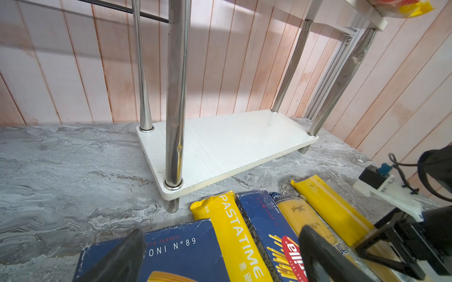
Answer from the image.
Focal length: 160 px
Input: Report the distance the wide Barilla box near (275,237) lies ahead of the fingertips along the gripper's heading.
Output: Approx. 9.9 cm
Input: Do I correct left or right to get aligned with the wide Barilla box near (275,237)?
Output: Right
